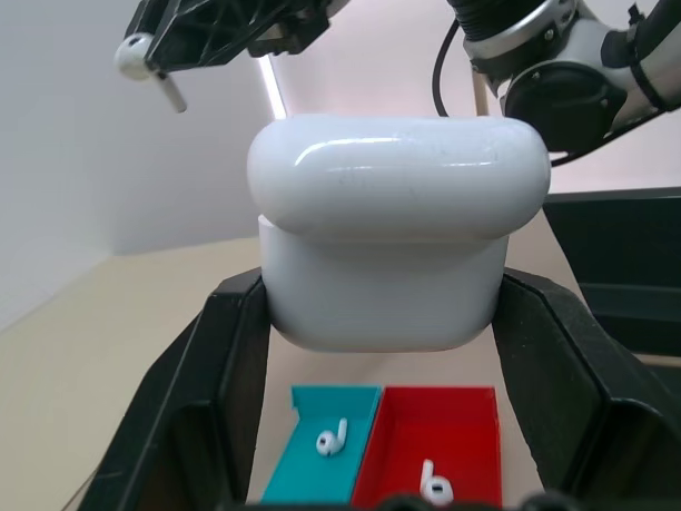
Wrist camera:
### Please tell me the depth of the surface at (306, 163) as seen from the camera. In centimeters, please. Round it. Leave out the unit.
7

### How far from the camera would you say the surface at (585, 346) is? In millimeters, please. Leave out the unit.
65

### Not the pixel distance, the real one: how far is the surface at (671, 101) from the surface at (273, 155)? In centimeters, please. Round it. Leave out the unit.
30

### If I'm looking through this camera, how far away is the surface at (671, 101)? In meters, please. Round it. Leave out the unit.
0.26

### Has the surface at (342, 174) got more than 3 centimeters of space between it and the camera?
yes

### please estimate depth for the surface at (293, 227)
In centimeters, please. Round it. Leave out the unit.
7

